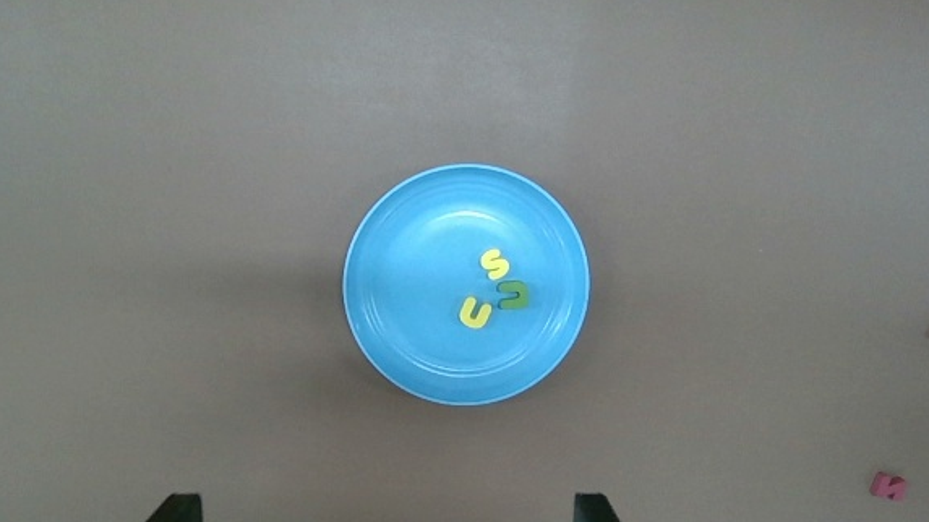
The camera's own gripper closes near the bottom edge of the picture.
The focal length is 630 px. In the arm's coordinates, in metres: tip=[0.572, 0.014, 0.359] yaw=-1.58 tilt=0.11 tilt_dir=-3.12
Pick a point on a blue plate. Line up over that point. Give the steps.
Blue plate: at (466, 282)
Spot straight below the gripper: (415, 259)
Error right in the picture ≈ 0.041 m
Error up in the picture ≈ -0.021 m
Picture right, in the arm's axes = (cos(yaw), sin(yaw)) = (cos(-1.58), sin(-1.58)) = (-0.009, -1.000)
Picture up, in the arm's axes = (-sin(yaw), cos(yaw)) = (1.000, -0.009)
Move = error right × picture right + error up × picture up = 0.041 × (-0.009, -1.000) + (-0.021) × (1.000, -0.009) = (-0.021, -0.041) m
New position = tip + move = (0.572, 0.014) + (-0.021, -0.041) = (0.551, -0.027) m
Distance to move = √((-0.021)² + (-0.041)²) = 0.046 m
Already lined up (within 0.02 m)? 0.046 ≥ 0.02, so no
